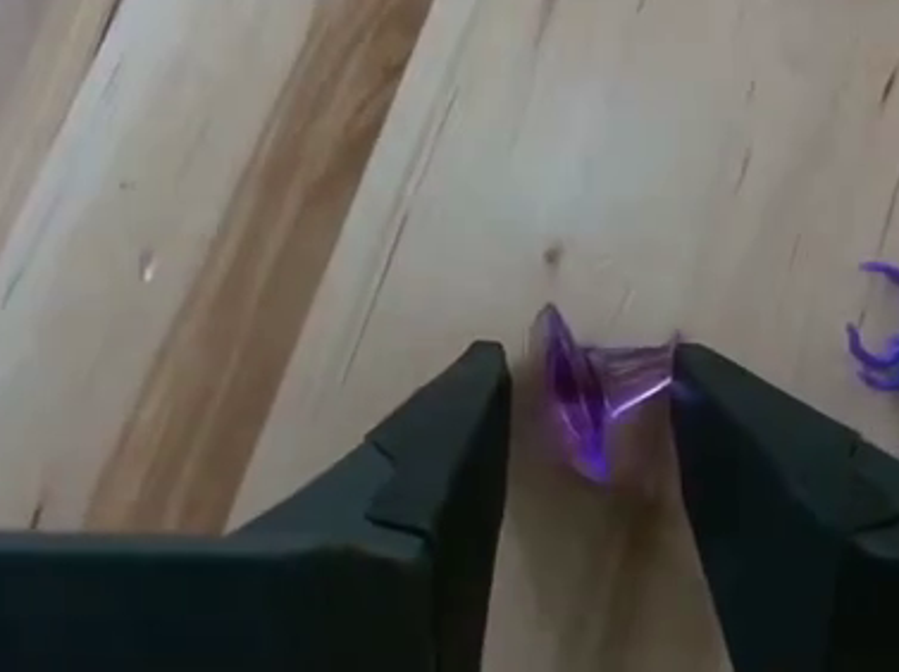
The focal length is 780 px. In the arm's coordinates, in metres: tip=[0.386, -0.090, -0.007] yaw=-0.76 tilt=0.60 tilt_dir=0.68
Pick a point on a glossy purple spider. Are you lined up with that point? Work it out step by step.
Glossy purple spider: at (583, 389)
Going straight down, the gripper lands at: (600, 383)
Error right in the image ~ -0.002 m
Error up in the image ~ -0.001 m
Image right, in the arm's axes = (cos(yaw), sin(yaw)) = (cos(-0.76), sin(-0.76)) = (0.725, -0.689)
Image up, in the arm's axes = (-sin(yaw), cos(yaw)) = (0.689, 0.725)
Move = error right * image right + error up * image up = -0.002 * (0.725, -0.689) + (-0.001) * (0.689, 0.725) = (-0.002, 0.001) m
Goal = tip + move = (0.386, -0.090) + (-0.002, 0.001) = (0.384, -0.089) m
Length of the move = sqrt((-0.002)**2 + 0.001**2) = 0.002 m
Lined up (within 0.02 m)? 0.002 < 0.02, so yes
